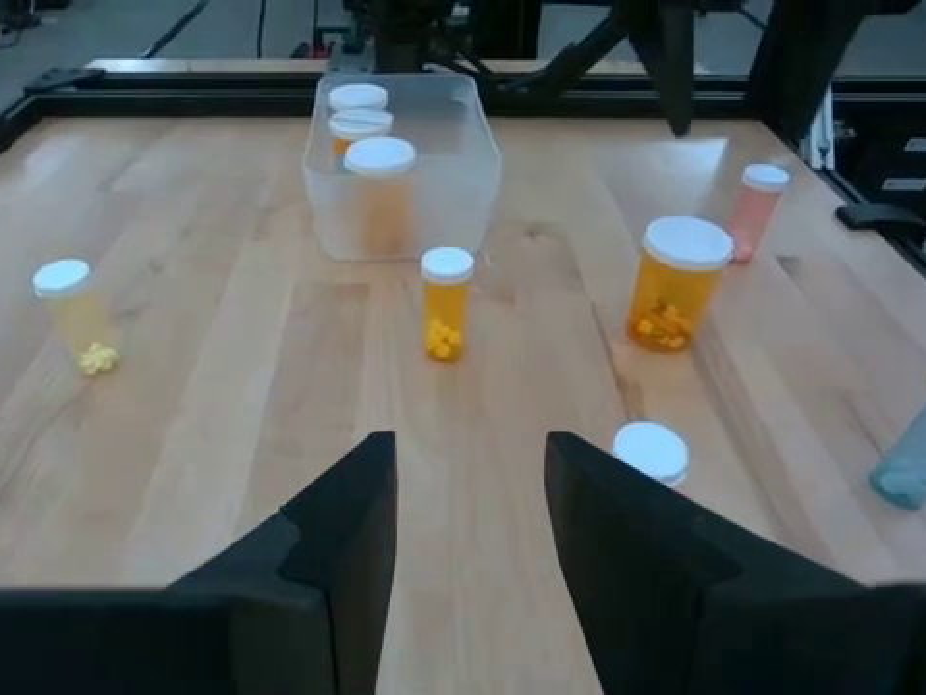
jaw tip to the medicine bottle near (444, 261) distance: 22.0 cm.
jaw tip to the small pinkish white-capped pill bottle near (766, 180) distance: 37.3 cm.
